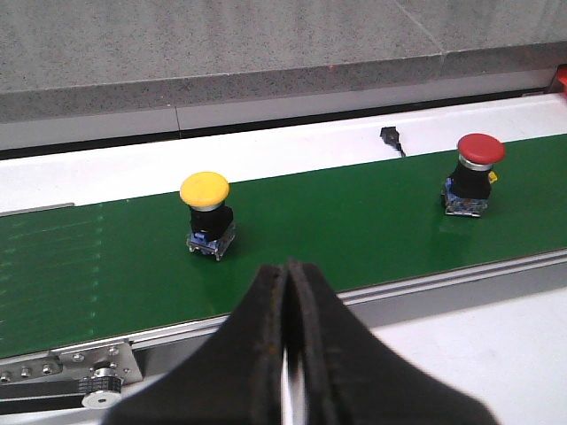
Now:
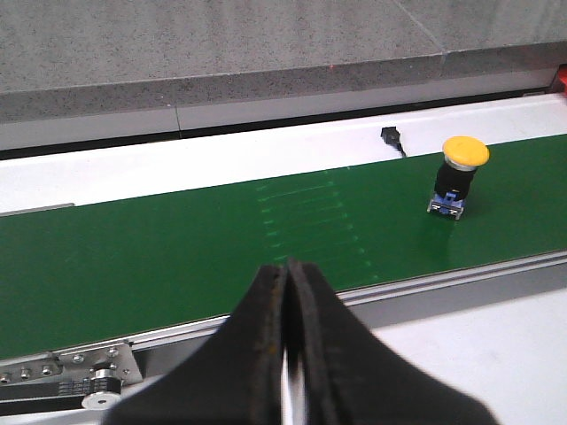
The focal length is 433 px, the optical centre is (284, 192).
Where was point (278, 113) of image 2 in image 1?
[278, 113]
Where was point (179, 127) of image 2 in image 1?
[179, 126]
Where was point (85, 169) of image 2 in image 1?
[85, 169]
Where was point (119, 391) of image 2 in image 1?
[119, 390]
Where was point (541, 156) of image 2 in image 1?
[540, 156]
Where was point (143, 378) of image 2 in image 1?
[143, 377]
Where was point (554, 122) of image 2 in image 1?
[553, 122]
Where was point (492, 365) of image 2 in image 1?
[491, 364]
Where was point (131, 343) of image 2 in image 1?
[131, 342]
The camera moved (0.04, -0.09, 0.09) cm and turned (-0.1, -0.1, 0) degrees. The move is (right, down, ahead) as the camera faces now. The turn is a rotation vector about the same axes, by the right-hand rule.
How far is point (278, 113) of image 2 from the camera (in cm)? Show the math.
In image 1: (278, 113)
Lens distortion: small
With the camera's turn undone = (278, 113) rotated by (0.1, 0.1, 0) degrees = (279, 112)
Disparity in x = 279 - 278 = 1 px, too small to triangulate
Depth ≈ 63.2 cm
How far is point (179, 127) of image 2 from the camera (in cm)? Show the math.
In image 1: (179, 126)
Lens distortion: small
With the camera's turn undone = (179, 126) rotated by (0.1, 0.1, 0) degrees = (180, 125)
Disparity in y = 125 - 127 = -2 px, too small to triangulate
Depth ≈ 61.1 cm
